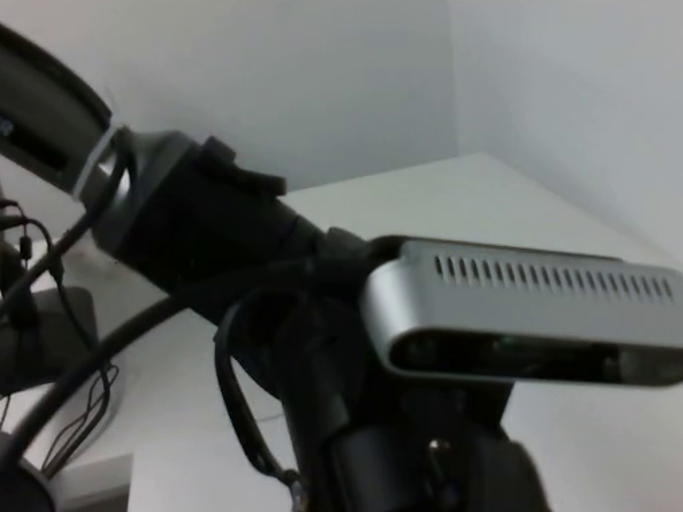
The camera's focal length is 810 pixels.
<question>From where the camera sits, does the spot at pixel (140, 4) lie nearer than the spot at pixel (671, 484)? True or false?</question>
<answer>False.</answer>
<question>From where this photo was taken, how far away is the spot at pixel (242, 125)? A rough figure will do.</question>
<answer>Approx. 120cm.</answer>
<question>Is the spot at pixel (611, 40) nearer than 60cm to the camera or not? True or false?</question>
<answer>False.</answer>
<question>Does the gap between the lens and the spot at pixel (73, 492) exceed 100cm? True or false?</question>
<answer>False.</answer>
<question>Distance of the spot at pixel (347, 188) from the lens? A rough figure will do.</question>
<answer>Approx. 115cm.</answer>
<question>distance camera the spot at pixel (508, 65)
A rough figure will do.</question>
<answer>Approx. 103cm.</answer>
